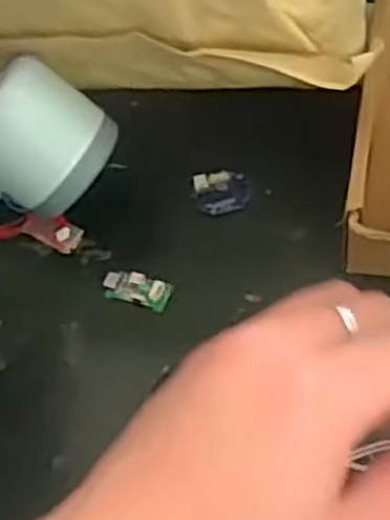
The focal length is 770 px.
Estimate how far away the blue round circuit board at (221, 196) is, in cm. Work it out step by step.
Edges: (192, 193), (251, 193)
Physical size ≈ 3.0 cm
Apparent size = 251 − 192 = 59 px
Depth = focal length × physical size / apparent size = 770 × 3.0 / 59 = 39.2 cm
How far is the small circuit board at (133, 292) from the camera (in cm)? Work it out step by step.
Edges: (103, 279), (170, 299)
Physical size ≈ 3.3 cm
Apparent size = √((170 − 103)² + (299 − 279)²) = 70 px
Depth = focal length × physical size / apparent size = 770 × 3.3 / 70 = 36.3 cm
